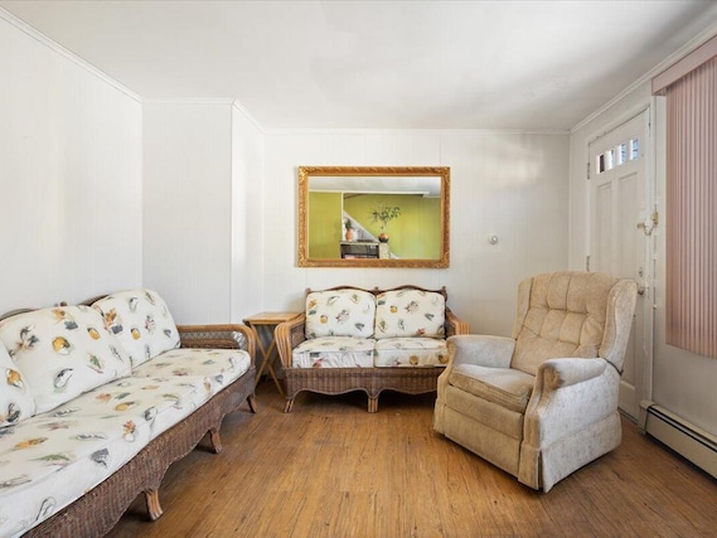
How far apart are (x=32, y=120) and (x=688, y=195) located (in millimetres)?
3730

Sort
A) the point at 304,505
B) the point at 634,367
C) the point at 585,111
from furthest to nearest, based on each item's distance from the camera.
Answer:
the point at 585,111, the point at 634,367, the point at 304,505

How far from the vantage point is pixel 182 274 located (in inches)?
119

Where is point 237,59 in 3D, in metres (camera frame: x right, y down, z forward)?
(-0.79, -1.35, 2.39)

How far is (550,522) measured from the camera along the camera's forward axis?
5.43ft

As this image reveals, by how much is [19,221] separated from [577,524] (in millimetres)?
3135

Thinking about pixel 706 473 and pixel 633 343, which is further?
pixel 633 343

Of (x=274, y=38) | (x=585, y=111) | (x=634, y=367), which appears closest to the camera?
(x=274, y=38)

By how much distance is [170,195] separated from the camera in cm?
303

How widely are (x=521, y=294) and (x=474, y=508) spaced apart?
5.06 ft

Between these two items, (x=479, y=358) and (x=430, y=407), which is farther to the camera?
(x=430, y=407)

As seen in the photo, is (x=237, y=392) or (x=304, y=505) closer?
(x=304, y=505)

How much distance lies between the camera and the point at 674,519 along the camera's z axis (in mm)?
1684

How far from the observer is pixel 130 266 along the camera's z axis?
9.53 ft

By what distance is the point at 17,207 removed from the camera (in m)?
1.96

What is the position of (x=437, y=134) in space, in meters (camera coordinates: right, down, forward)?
(0.77, -1.32, 3.68)

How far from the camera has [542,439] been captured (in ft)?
6.04

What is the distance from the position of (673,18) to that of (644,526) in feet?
8.09

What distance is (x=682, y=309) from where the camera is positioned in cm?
221

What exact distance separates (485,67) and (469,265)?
70.7 inches

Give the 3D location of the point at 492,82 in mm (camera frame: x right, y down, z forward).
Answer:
(946, -1327, 2680)

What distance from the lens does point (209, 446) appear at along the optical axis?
2287mm

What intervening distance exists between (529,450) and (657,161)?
2.03 m
